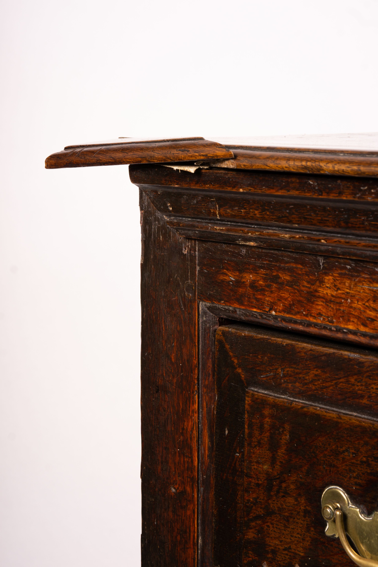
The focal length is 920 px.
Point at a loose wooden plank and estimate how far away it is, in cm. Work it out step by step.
Location: (137, 153)
Edges: (47, 158), (229, 149)
Span in the image = √((229 − 47)² + (158 − 149)²) = 182 px
True span ≈ 15.0 cm
Depth = focal length × true span ÷ span in the image = 920 × 15.0 ÷ 182 = 75.8 cm
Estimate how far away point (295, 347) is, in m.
0.74
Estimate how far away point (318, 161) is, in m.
0.67
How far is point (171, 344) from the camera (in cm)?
82.1
